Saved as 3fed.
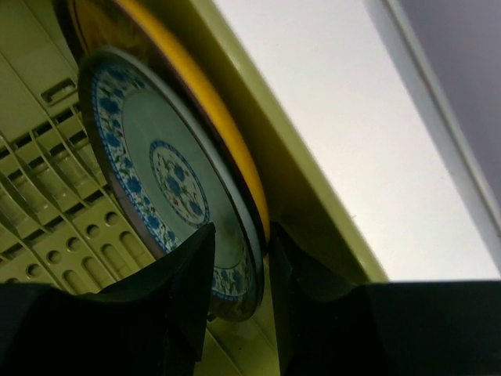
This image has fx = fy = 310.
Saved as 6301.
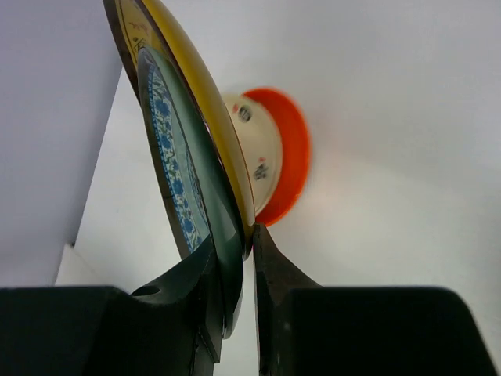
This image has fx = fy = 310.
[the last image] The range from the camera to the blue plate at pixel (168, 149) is 187 mm.
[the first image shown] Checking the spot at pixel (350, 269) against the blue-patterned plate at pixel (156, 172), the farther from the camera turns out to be the blue-patterned plate at pixel (156, 172).
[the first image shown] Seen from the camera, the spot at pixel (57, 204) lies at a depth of 217 mm.
